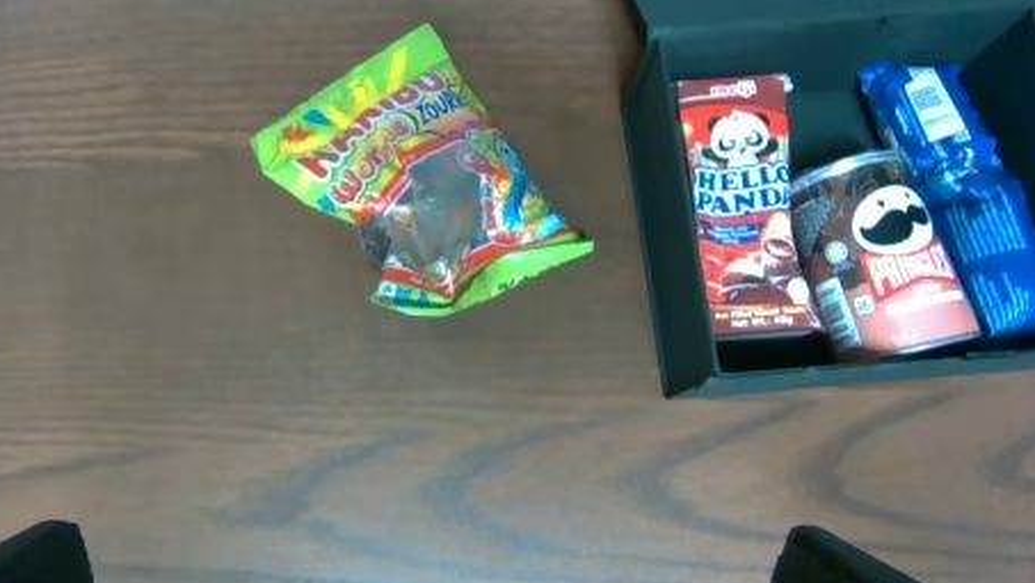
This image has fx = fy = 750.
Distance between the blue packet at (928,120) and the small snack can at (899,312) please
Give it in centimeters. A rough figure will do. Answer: A string stretched from the blue packet at (928,120) to the small snack can at (899,312) would measure 12 cm.
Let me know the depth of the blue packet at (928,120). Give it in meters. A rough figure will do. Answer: From where the picture was taken, the blue packet at (928,120) is about 0.40 m away.
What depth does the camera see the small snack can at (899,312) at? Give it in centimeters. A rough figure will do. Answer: Looking through the camera, the small snack can at (899,312) is about 35 cm away.
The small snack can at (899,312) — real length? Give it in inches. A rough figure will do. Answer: The longest measurement of the small snack can at (899,312) is around 4 in.
